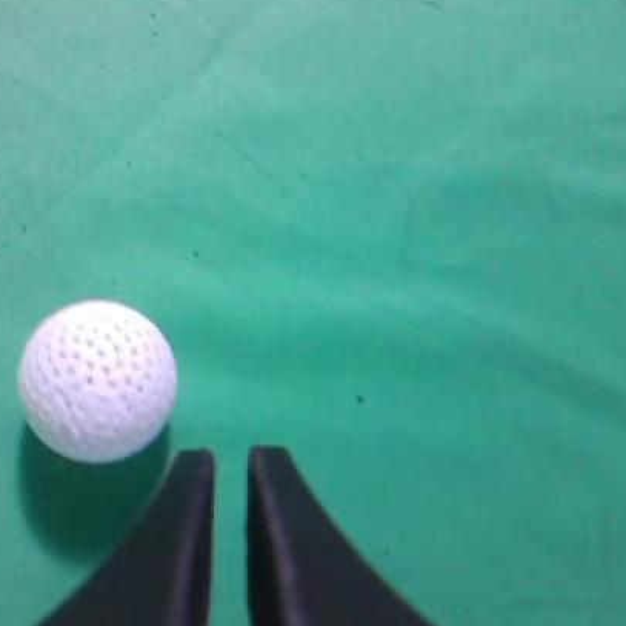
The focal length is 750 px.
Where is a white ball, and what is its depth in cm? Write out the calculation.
Location: (97, 379)
Edges: (97, 300), (97, 462)
Apparent size = 462 - 300 = 162 px
Real size ≈ 3.9 cm
Depth = focal length * real size / apparent size = 750 * 3.9 / 162 = 18.1 cm
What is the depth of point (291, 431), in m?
0.215
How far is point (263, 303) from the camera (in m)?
0.222
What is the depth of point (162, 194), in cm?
22.5
